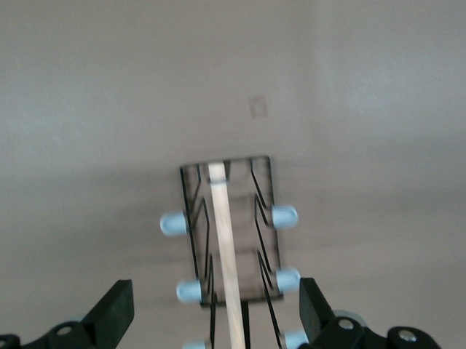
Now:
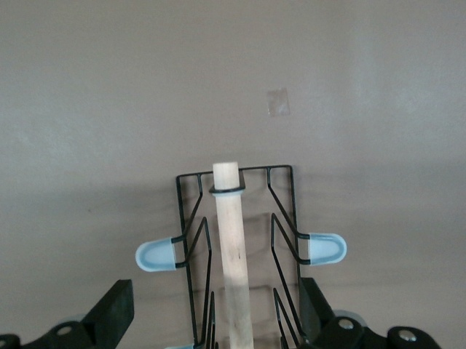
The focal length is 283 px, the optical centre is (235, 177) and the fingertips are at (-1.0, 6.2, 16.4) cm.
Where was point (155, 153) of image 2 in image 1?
[162, 148]
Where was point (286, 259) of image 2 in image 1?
[266, 230]
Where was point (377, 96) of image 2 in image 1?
[335, 99]
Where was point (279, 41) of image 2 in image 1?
[258, 57]
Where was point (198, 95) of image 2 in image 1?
[194, 102]
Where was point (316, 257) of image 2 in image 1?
[278, 223]
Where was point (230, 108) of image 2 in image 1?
[220, 112]
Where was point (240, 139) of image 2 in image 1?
[229, 137]
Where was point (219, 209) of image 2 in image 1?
[213, 192]
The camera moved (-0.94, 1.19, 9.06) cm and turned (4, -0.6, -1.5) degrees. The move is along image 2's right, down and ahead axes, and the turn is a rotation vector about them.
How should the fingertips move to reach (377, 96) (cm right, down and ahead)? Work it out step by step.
Same point in image 1: (335, 99)
Lens distortion: small
Corrected for the turn = (335, 99) rotated by (-4, 0.6, 1.5) degrees = (338, 122)
Parallax in x = 338 − 377 = -39 px
Pixels from centre = 338 − 235 = 103 px
Depth = (focal length × move right − pixels from centre × move ahead) ÷ parallax = (283 × (-0.94) − 103 × 9.06) ÷ (-39) = (-266.02 − 933.18) ÷ (-39) = -1199.2 ÷ (-39) = 30.7 cm
Right of the camera ≈ 15.5 cm
Down from the camera ≈ -9.0 cm
Offset = (right, down, depth) − fingertips = (15.5, -9.0, 30.7) − (-1.0, 6.2, 16.4) = (16.5, -15.2, 14.3) cm
Between the fingers? no
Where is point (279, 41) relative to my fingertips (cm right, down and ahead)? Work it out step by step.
Same point in image 1: (258, 57)
Lens distortion: small
Corrected for the turn = (258, 57) rotated by (-4, 0.6, 1.5) degrees = (263, 80)
Parallax in y = 80 − 41 = 39 px
Pixels from centre = 80 − 177 = -97 px
Depth = (focal length × move down − pixels from centre × move ahead) ÷ parallax = (283 × 1.19 − (-97) × 9.06) ÷ 39 = (336.77 − (-878.82)) ÷ 39 = 1215.59 ÷ 39 = 31.2 cm
Right of the camera ≈ 5.0 cm
Down from the camera ≈ -15.2 cm
Offset = (right, down, depth) − fingertips = (5.0, -15.2, 31.2) − (-1.0, 6.2, 16.4) = (6.0, -21.4, 14.8) cm
Between the fingers? no
